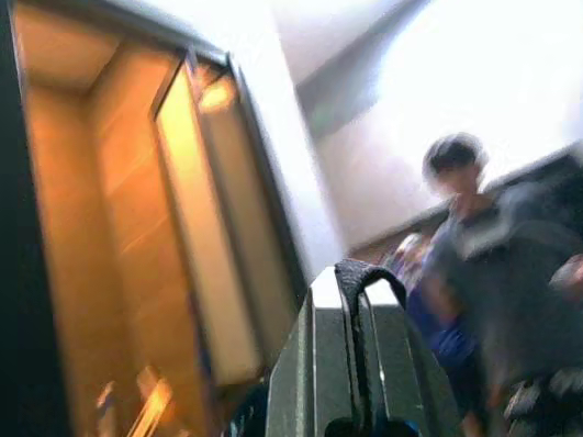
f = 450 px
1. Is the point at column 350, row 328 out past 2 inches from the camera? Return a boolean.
true
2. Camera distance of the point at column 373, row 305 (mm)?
about 85 millimeters
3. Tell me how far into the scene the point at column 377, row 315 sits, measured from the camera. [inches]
about 3.3 inches
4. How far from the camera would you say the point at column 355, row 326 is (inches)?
about 3.3 inches
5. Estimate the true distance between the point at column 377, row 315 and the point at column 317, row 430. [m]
about 0.025 meters
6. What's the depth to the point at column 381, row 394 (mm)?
about 70 millimeters
